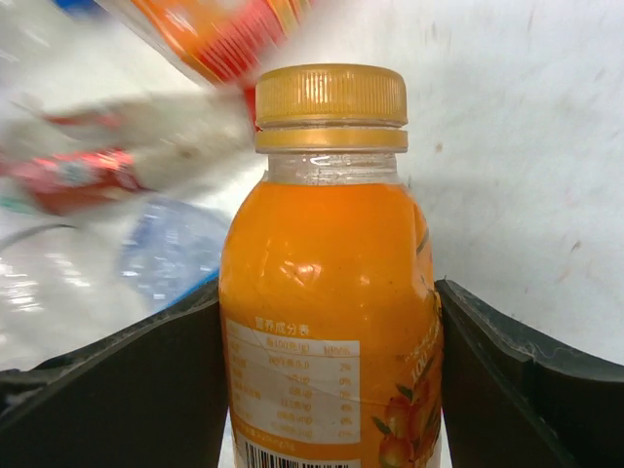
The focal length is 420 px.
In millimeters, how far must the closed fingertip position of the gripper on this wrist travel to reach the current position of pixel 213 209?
149

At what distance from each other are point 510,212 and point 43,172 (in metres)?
0.263

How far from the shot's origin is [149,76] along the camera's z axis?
0.280 m

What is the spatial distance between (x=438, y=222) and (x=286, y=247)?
0.186 m

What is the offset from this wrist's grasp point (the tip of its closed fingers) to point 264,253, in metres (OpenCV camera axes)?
(-0.019, -0.014, -0.051)

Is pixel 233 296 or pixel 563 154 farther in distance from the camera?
pixel 563 154

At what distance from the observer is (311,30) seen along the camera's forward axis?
268mm

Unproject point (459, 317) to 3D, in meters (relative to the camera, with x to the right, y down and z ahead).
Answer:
(0.039, 0.022, 0.109)

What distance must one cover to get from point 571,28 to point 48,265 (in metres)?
0.336

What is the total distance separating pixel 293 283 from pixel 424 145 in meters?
0.195

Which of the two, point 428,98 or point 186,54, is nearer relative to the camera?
point 186,54

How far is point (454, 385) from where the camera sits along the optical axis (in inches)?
4.43

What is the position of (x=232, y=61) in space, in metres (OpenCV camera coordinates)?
(-0.043, -0.095, 0.237)

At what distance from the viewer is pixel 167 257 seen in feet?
0.812

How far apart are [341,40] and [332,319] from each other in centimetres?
22.4

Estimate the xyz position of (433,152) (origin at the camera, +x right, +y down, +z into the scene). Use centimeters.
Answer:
(7.7, -5.1, 26.1)

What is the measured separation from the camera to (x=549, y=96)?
0.252 metres

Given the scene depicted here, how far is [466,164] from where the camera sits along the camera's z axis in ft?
0.848

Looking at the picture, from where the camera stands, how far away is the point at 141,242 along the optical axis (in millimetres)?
247

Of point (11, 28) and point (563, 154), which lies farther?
point (11, 28)

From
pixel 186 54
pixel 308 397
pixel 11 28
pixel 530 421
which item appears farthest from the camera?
pixel 11 28

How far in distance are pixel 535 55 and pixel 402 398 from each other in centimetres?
24.6

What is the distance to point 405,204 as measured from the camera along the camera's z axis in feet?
0.344

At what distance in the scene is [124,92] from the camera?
11.10 inches

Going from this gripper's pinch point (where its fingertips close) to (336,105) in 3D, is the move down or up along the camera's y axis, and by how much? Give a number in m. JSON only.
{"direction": "up", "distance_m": 0.047}

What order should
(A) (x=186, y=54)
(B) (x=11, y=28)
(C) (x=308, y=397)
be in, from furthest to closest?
(B) (x=11, y=28)
(A) (x=186, y=54)
(C) (x=308, y=397)

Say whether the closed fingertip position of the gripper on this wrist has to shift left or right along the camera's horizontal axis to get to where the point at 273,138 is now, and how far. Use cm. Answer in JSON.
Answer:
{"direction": "left", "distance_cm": 1.8}
